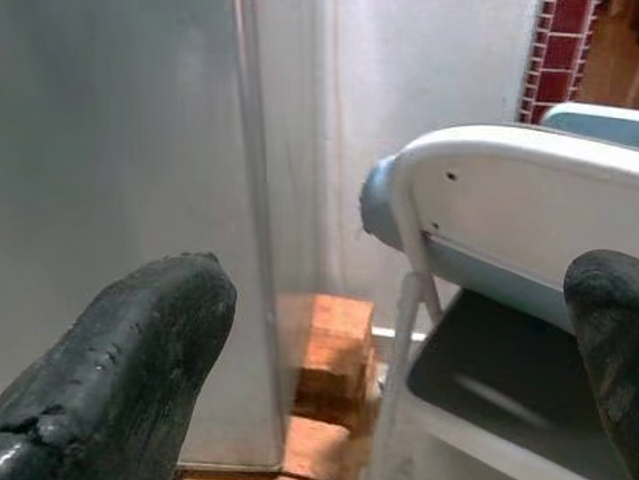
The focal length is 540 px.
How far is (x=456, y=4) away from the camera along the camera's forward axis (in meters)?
0.798

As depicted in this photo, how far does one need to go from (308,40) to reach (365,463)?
2.194 feet

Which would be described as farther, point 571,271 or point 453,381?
point 453,381

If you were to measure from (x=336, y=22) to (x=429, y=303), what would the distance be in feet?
1.533

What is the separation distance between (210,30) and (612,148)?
0.312 metres

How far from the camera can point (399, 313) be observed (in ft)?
2.192

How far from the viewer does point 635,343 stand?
0.250 feet

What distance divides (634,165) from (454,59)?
0.576 metres

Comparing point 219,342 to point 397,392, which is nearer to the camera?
point 219,342

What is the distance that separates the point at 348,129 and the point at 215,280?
0.873m

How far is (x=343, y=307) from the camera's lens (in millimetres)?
1060

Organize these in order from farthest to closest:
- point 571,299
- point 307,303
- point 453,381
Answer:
point 307,303 > point 453,381 > point 571,299

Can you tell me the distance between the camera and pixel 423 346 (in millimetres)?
692

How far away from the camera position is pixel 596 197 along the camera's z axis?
34.9cm

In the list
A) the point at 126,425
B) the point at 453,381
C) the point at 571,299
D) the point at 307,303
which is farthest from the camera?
the point at 307,303

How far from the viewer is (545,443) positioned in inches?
22.13

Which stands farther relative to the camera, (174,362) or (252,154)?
(252,154)

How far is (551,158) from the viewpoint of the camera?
1.123ft

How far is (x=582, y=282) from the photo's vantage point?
0.092 metres

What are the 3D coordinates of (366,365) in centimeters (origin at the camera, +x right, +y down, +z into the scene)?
(8.9, 23.7, 102.5)

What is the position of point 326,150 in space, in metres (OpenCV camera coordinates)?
(0.013, -0.158, 0.967)

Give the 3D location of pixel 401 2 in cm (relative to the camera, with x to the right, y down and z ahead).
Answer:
(12.4, -36.0, 81.5)

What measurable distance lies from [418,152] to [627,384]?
0.356 meters
